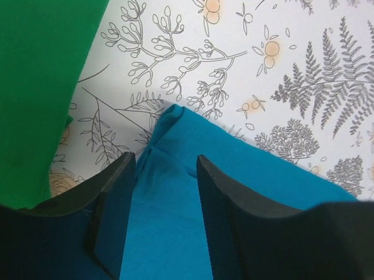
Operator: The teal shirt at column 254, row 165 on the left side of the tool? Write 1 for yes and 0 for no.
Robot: 0
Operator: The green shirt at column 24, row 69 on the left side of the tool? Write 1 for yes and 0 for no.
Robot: 1
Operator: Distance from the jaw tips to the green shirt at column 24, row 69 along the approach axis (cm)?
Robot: 2.2 cm from the fingertips.
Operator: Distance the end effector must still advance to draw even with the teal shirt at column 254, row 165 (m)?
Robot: Around 0.020 m forward.
